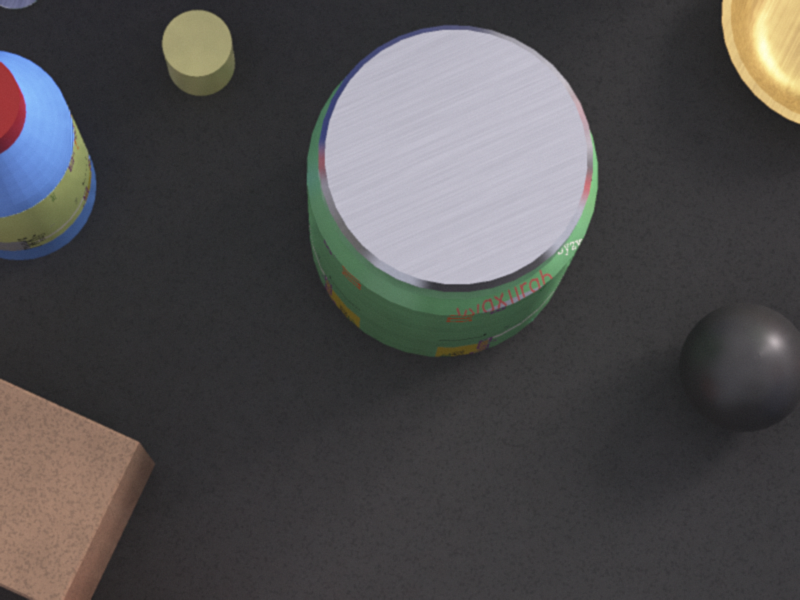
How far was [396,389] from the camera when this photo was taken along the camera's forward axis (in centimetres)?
71.1

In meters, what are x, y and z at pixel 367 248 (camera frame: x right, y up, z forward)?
(-0.010, 0.015, 0.616)

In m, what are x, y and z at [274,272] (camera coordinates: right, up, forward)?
(-0.043, 0.009, 0.718)

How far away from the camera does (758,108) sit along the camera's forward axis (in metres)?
0.734

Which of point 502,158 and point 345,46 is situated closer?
point 502,158

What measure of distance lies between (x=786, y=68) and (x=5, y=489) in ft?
1.002

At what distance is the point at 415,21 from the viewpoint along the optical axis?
736 mm

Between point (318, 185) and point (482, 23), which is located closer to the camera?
point (318, 185)

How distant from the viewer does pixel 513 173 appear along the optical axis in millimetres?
622

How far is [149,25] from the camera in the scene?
0.733m

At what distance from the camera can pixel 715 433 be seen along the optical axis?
71.1cm

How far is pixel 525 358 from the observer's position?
28.13 inches

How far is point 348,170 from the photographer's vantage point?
62.0 centimetres

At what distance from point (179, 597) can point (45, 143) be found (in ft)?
0.527

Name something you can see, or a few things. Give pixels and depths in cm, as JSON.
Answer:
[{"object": "cylinder", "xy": [198, 52], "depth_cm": 70.8}]

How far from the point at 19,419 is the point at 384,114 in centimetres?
14.7

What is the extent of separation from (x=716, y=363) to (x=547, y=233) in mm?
92
